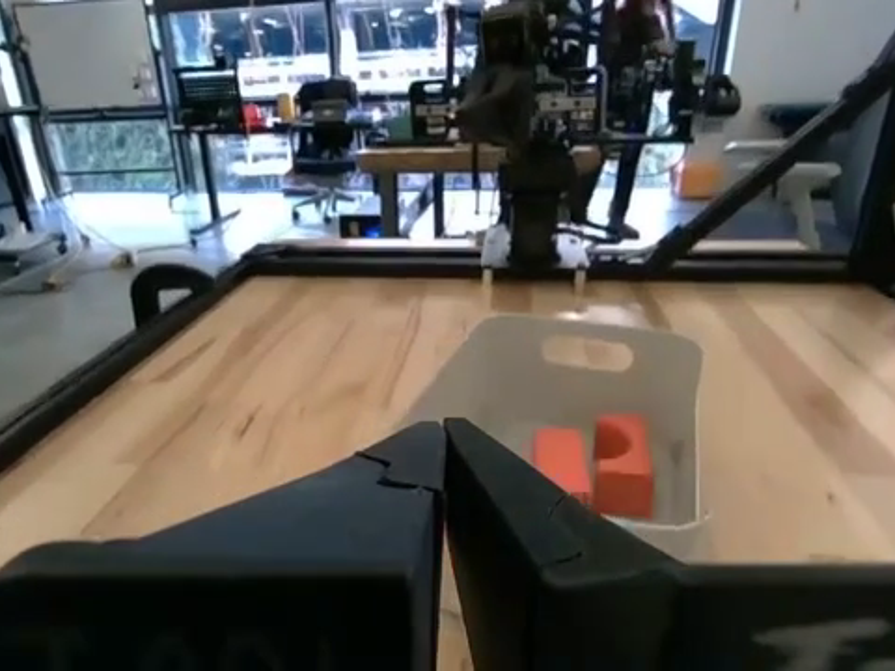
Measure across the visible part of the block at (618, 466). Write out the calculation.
Physical size ≈ 3.2 cm
Edge pixels: (593, 466), (651, 466)
Apparent size = 651 − 593 = 58 px
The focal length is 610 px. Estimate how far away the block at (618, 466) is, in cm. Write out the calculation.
Depth = focal length × physical size ÷ apparent size = 610 × 3.2 ÷ 58 = 33.7 cm
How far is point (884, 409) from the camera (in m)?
0.43
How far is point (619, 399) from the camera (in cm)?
40.1
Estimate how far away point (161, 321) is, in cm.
62.0
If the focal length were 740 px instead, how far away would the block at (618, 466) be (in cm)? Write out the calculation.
Depth = focal length × physical size ÷ apparent size = 740 × 3.2 ÷ 58 = 40.8 cm
